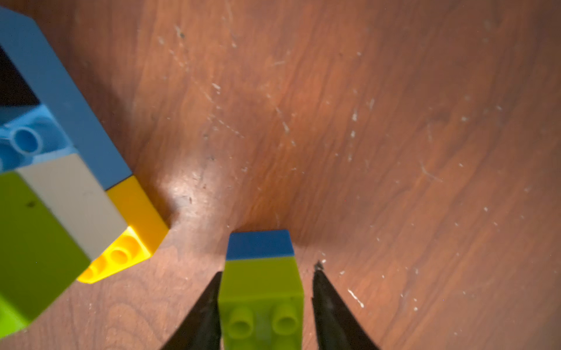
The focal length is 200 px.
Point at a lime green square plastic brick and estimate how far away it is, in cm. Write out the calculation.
Pixel: (261, 290)
Edge pixels: (218, 303), (303, 303)
Span in pixels = 303 − 218 = 85 px
Actual span ≈ 3.0 cm
Depth = focal length × actual span ÷ span in pixels = 200 × 3.0 ÷ 85 = 7.1 cm
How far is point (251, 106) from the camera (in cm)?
8.7
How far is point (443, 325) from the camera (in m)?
0.14
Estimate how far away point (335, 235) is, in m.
0.11
